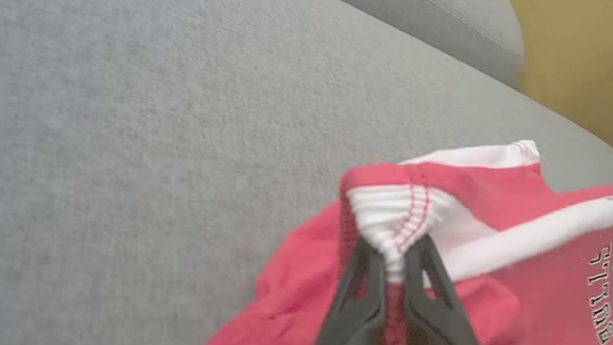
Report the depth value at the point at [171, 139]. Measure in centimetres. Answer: I'd estimate 19.5 cm.
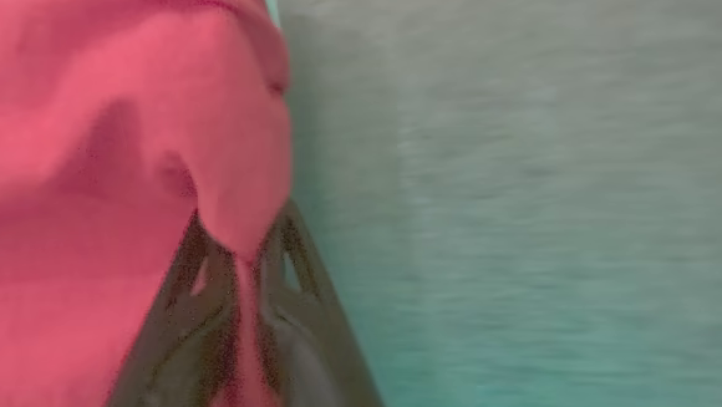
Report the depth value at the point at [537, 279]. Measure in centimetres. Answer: I'd estimate 12.1 cm.
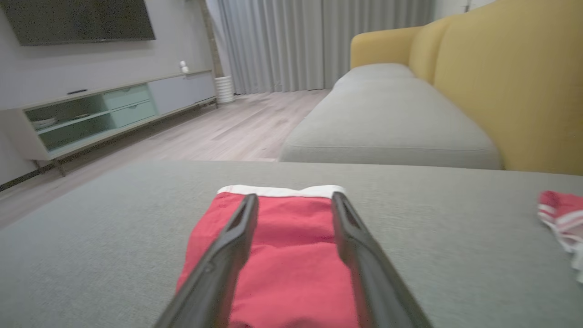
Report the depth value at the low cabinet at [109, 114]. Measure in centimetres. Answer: I'd estimate 180.7 cm.
